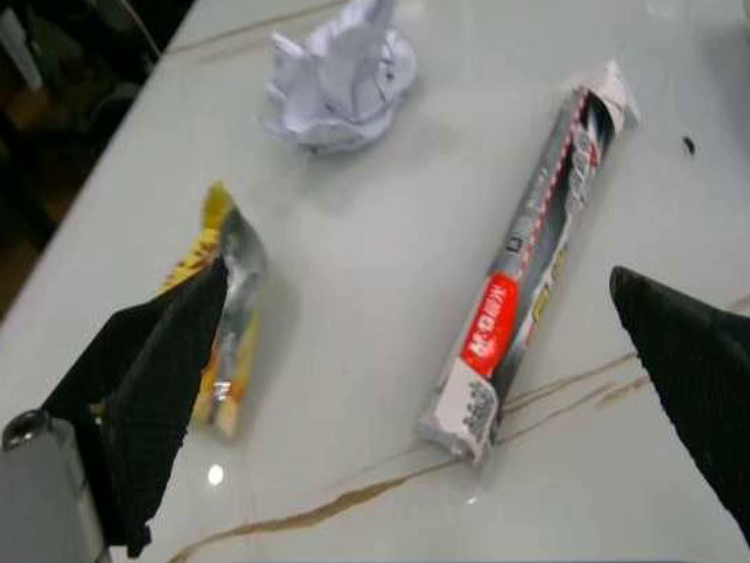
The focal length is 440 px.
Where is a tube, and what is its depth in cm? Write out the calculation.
Location: (528, 286)
Opposite edges: (448, 449), (618, 70)
Size in the image = √((618 − 448)² + (449 − 70)²) = 415 px
Actual size ≈ 20.7 cm
Depth = focal length × actual size ÷ size in the image = 440 × 20.7 ÷ 415 = 21.9 cm
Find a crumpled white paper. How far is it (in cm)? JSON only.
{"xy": [342, 67], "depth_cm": 29.0}
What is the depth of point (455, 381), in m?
0.19
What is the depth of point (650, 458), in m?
0.18
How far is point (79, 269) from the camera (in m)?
0.33
